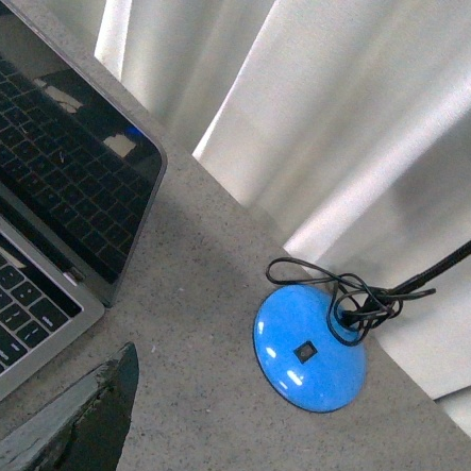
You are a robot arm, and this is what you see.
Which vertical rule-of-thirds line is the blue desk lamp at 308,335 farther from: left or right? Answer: Left
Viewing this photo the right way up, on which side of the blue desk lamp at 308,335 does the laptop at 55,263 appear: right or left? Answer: Left
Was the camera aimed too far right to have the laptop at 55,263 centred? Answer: Yes
